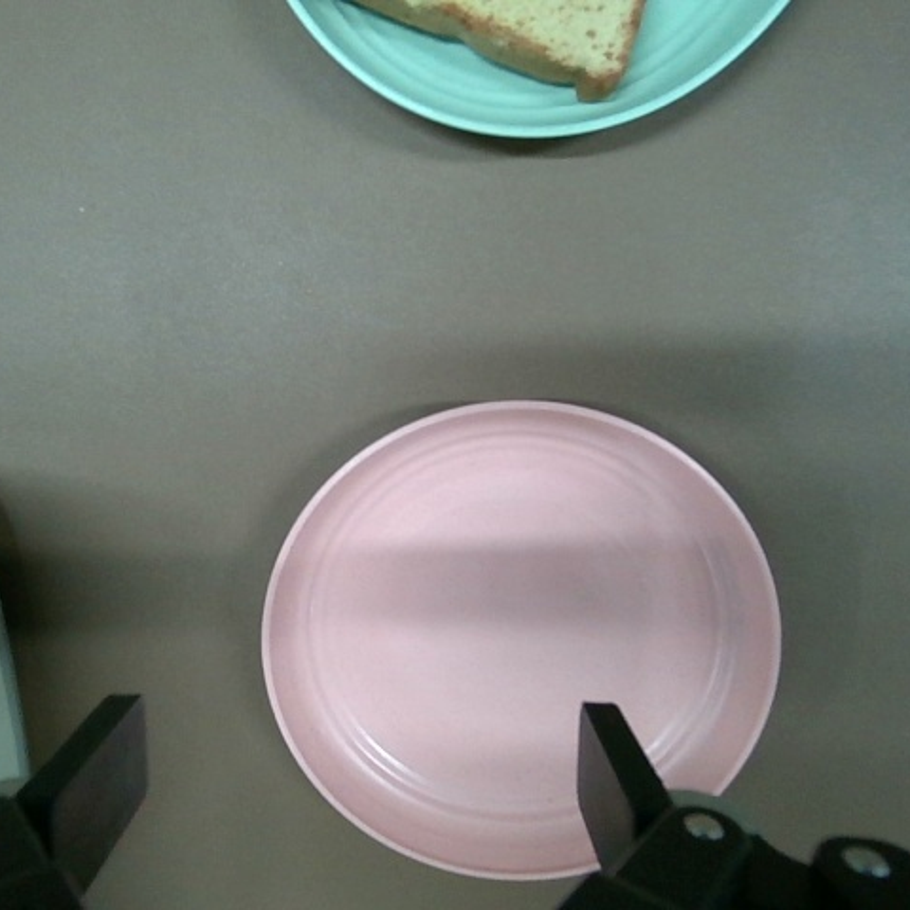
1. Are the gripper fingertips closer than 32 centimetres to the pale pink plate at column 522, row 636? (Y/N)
Y.
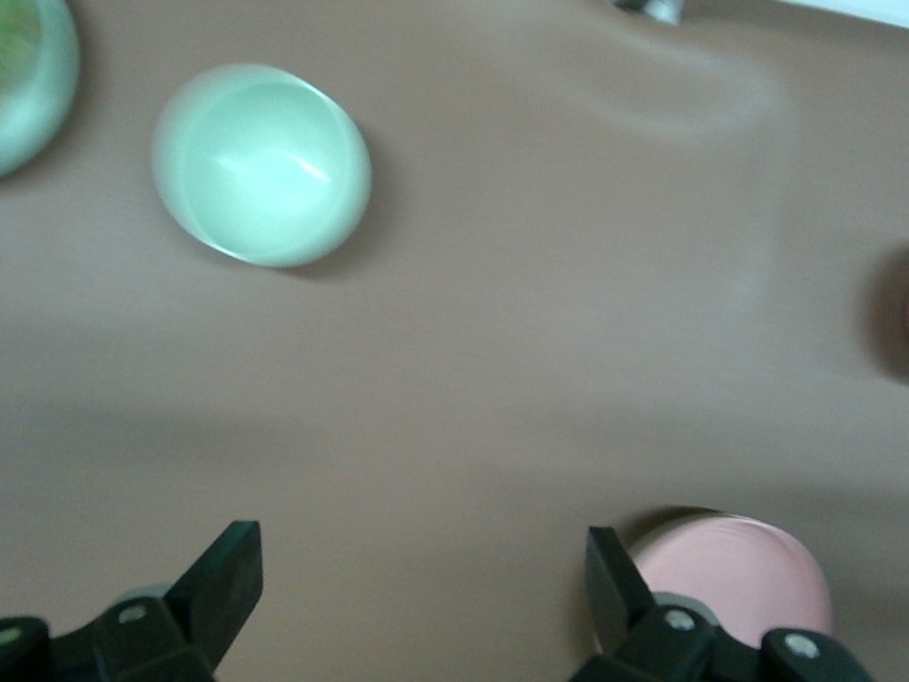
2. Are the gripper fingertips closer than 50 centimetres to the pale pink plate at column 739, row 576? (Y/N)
Y.
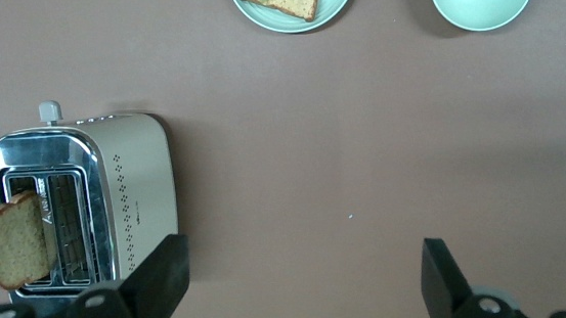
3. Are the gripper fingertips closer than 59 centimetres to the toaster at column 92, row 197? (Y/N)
Y.
